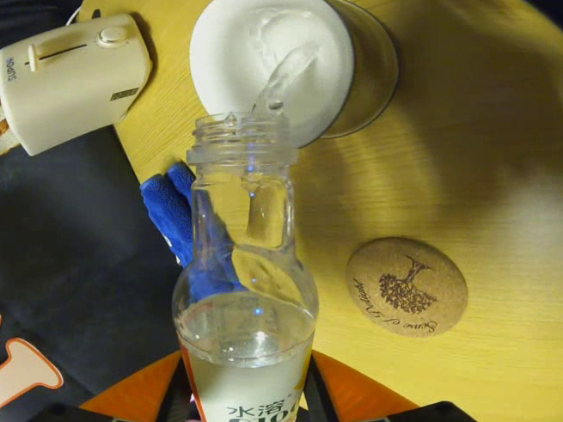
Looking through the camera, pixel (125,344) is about 36.1 cm away.
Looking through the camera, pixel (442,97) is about 10.0 cm away.
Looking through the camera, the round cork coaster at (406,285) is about 16.5 cm away.
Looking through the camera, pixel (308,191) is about 19.0 cm away.
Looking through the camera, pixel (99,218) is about 37.0 cm away.
